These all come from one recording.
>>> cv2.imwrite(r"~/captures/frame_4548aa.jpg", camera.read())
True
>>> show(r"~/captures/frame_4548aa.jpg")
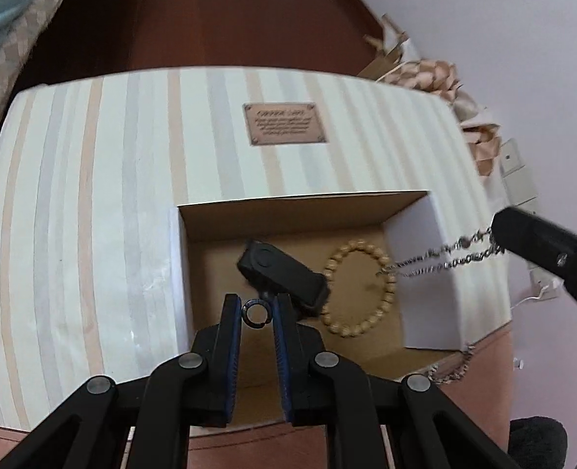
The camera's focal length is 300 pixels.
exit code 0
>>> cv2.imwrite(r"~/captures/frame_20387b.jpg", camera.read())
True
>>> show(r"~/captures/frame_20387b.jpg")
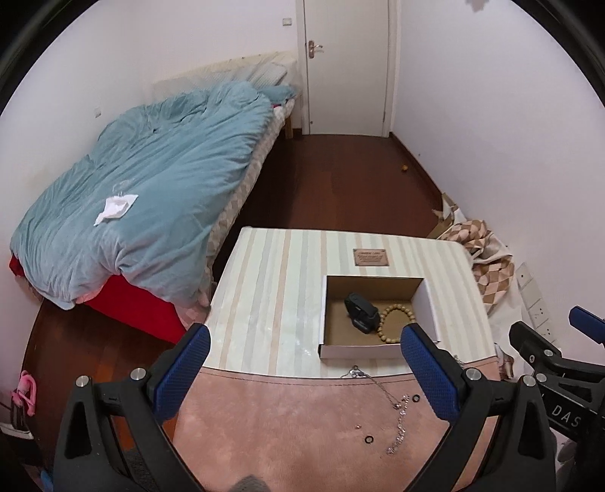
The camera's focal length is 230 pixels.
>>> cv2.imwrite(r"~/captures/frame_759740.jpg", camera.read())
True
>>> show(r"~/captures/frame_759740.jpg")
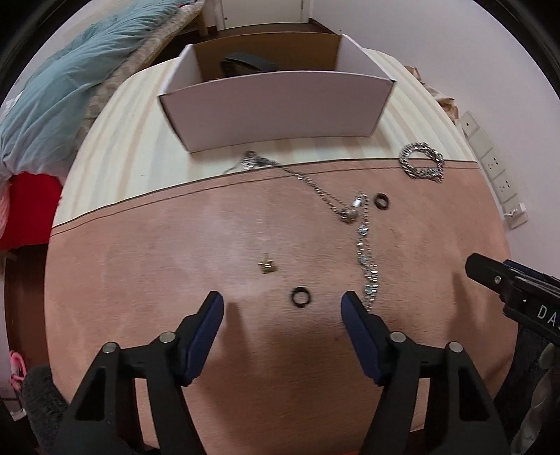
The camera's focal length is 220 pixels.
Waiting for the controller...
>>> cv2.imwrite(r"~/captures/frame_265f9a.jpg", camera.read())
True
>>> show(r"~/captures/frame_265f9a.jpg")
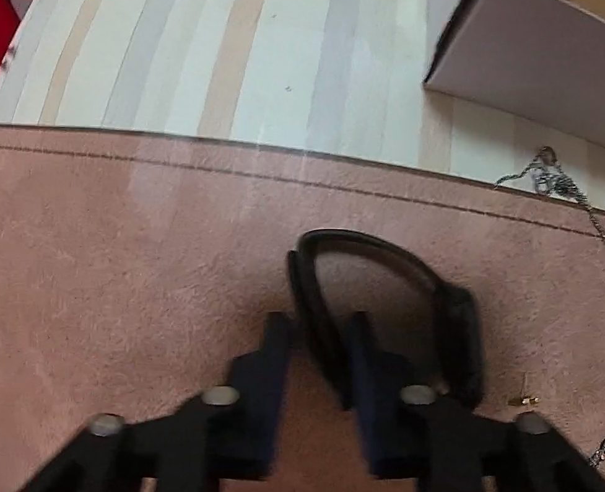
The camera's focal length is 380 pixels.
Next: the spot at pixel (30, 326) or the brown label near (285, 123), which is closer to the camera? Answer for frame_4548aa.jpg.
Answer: the spot at pixel (30, 326)
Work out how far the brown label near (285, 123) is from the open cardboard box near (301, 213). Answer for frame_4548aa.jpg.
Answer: 11.8 centimeters
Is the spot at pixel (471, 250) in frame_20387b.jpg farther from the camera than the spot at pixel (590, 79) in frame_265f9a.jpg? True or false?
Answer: true
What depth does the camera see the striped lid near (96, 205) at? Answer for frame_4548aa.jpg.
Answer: 20.5 centimeters
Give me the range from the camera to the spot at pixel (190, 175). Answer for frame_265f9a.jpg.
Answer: 13.4 centimeters
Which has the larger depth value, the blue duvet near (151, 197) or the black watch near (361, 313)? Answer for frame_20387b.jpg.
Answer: the blue duvet
